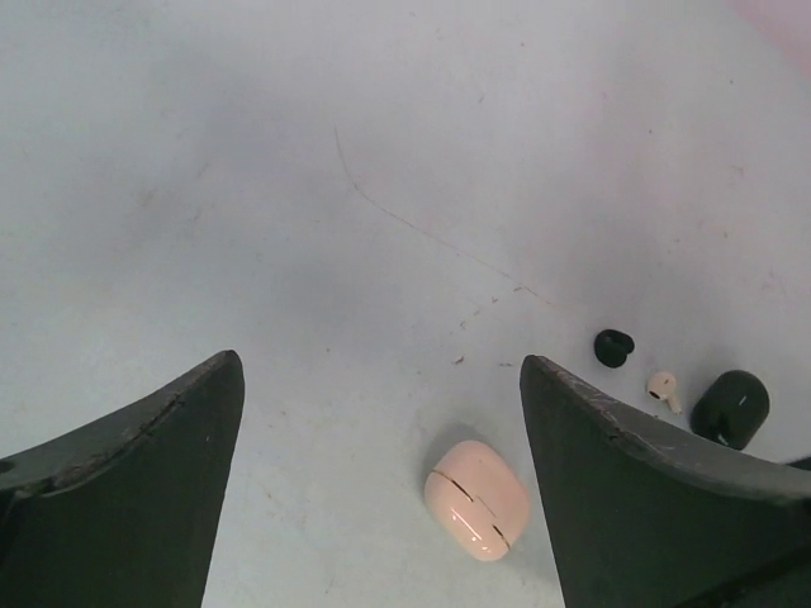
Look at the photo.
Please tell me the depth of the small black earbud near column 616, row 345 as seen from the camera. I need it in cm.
Its depth is about 33.3 cm.
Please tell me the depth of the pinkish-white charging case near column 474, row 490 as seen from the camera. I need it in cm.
Its depth is about 25.5 cm.
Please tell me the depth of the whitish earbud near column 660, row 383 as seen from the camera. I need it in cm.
Its depth is about 34.6 cm.
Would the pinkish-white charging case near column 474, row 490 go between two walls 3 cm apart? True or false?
False
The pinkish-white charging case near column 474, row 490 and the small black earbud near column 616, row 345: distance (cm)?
Around 14.1 cm.
